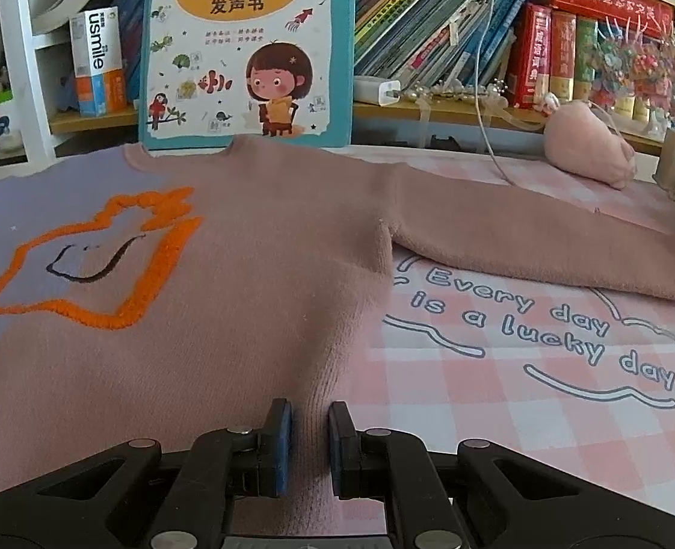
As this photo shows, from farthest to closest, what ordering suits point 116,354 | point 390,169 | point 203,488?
point 390,169 → point 116,354 → point 203,488

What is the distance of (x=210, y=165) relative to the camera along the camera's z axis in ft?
1.285

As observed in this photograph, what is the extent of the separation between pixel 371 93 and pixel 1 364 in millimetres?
430

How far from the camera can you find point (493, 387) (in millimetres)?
186

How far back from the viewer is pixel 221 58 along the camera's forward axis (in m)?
0.444

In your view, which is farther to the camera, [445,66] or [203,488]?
[445,66]

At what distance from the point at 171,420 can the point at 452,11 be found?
20.76 inches

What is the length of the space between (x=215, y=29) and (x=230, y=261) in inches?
13.04

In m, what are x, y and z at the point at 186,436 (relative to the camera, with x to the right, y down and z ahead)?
(-0.051, 0.055, 0.139)

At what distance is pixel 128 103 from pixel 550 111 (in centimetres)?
54.1

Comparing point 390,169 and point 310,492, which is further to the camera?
point 390,169

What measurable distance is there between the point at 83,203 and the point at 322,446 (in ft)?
1.043

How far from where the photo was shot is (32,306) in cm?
21.4

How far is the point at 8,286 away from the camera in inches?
9.21

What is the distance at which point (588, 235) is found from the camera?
0.974 ft

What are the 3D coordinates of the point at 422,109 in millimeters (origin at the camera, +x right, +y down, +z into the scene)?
(95, -181, 466)

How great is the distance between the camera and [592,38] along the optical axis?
1.638 ft

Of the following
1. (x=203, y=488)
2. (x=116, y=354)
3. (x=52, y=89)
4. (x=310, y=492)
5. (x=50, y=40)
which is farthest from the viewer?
(x=52, y=89)

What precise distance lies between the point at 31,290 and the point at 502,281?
28.6cm

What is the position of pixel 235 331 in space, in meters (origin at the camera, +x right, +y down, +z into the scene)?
(-0.047, 0.026, 0.204)

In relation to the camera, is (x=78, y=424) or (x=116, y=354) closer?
(x=78, y=424)

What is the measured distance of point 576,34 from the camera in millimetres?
506

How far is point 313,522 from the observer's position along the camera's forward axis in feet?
0.366
